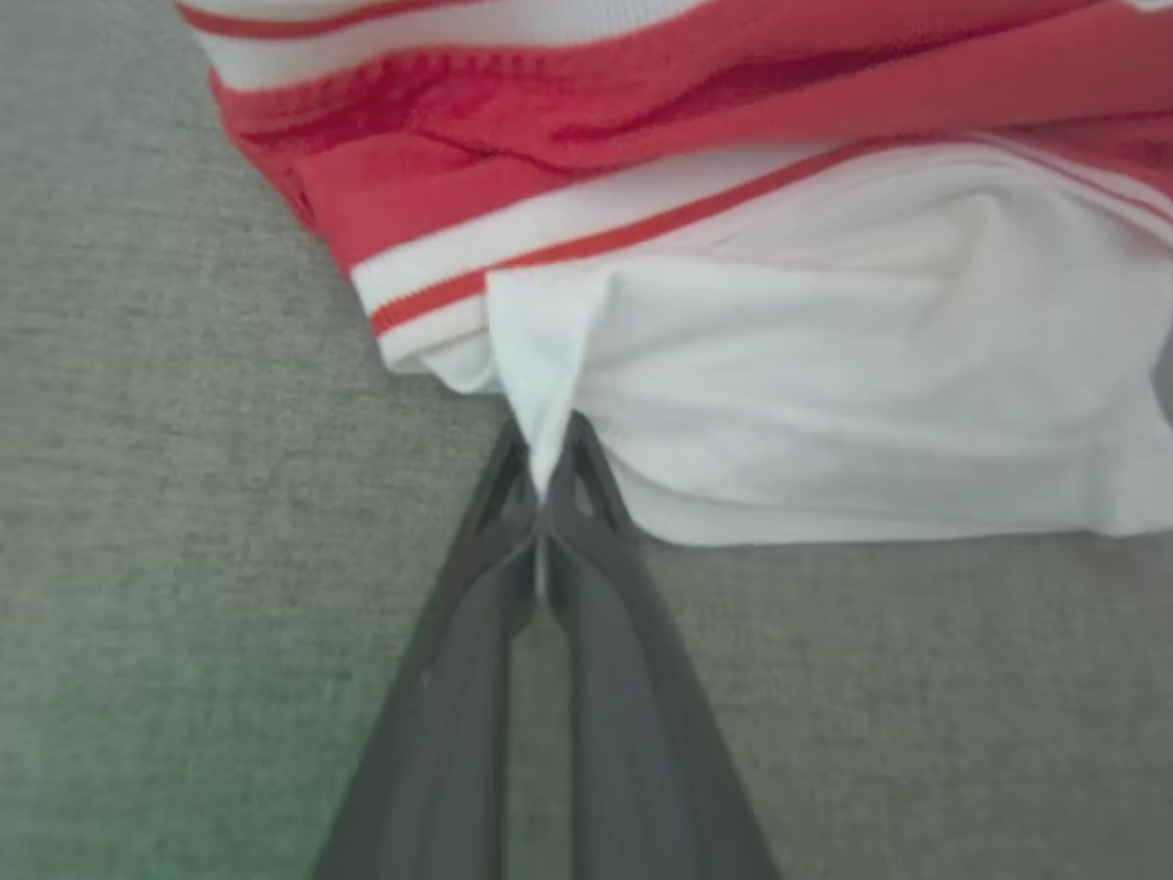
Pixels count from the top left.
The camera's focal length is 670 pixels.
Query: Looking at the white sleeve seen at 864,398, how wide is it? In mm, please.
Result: Approximately 61 mm
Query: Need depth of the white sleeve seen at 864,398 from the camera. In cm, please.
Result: Approximately 10.6 cm
